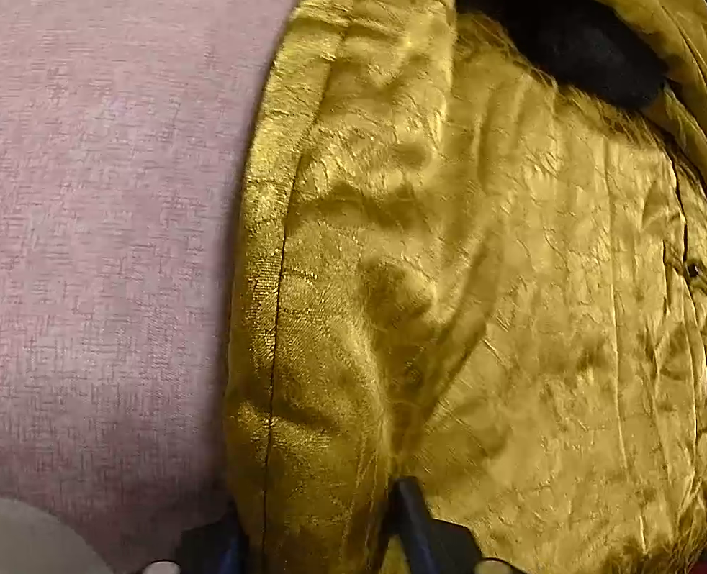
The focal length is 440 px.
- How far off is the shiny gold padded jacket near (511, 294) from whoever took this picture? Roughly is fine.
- 14 cm
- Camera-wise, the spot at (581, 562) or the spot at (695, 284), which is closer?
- the spot at (581, 562)
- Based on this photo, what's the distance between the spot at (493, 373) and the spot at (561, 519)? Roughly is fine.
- 7 cm
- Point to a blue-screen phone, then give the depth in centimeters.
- no blue-screen phone in view
